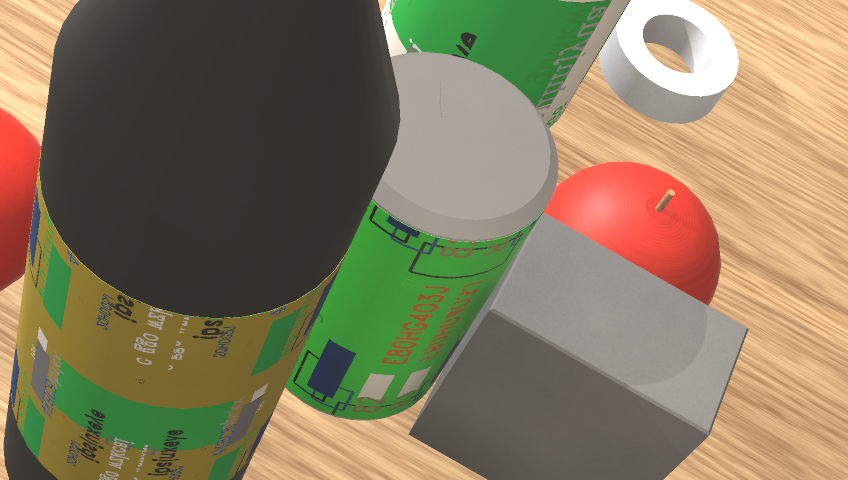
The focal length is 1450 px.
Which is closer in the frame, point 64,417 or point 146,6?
point 146,6

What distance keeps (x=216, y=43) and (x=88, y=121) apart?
0.121 feet

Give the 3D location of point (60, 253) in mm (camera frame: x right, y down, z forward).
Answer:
(-82, 3, 327)

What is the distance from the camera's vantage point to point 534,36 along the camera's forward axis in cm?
51.5

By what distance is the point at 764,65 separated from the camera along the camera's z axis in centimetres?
64.7

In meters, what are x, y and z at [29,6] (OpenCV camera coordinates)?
(-0.149, -0.088, 0.546)

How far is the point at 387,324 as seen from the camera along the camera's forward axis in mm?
434

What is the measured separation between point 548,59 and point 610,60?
88 millimetres

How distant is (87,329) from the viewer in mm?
339

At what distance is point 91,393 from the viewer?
0.361m

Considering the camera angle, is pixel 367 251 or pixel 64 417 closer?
pixel 64 417

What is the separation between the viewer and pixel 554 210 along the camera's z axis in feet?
1.654

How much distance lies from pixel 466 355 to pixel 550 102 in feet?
0.476

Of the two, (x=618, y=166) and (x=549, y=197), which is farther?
(x=618, y=166)

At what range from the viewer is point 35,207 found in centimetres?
34.0

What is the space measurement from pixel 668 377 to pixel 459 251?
0.258ft

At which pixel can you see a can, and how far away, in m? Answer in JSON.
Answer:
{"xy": [429, 238], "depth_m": 0.396}

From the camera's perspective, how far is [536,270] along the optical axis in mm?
437
